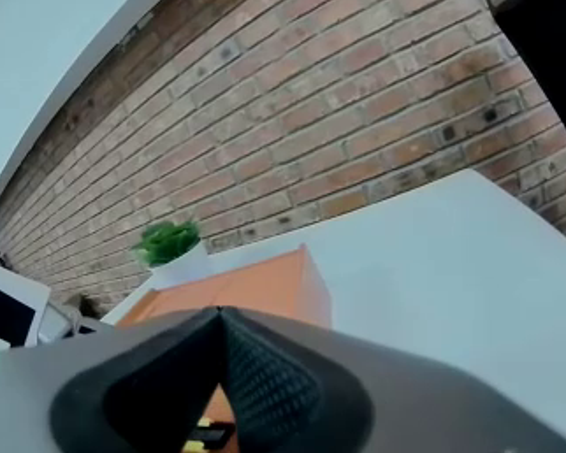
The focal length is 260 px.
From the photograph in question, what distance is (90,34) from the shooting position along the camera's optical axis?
0.491 meters

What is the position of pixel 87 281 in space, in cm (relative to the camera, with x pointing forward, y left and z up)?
(120.1, 103.2, -34.6)

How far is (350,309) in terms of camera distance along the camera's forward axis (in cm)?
31.9

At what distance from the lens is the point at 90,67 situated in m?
0.614

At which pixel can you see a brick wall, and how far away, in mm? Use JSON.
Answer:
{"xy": [357, 100], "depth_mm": 584}

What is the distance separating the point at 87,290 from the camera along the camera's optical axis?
1239mm

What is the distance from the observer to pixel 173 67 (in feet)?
2.069

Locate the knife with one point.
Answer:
[203,438]

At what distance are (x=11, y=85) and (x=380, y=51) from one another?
4.438 feet

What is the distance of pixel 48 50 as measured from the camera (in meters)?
0.532

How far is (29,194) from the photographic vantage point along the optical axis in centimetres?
107.9

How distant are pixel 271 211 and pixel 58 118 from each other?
0.994 meters

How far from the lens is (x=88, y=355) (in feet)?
0.195

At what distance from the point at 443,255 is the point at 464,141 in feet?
1.354

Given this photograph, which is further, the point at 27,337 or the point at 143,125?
the point at 143,125

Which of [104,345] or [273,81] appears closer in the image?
[104,345]

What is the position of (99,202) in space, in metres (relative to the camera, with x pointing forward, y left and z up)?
(0.931, 0.755, 0.076)

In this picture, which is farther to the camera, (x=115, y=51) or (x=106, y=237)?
(x=106, y=237)

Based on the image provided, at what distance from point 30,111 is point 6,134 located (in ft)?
1.041
